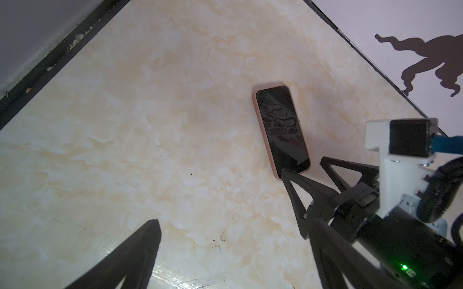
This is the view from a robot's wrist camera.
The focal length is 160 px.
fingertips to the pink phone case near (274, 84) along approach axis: 25 centimetres
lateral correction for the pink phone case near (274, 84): Right
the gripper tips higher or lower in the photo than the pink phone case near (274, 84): Lower
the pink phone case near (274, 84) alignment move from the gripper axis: Right: 8 centimetres, then up: 4 centimetres
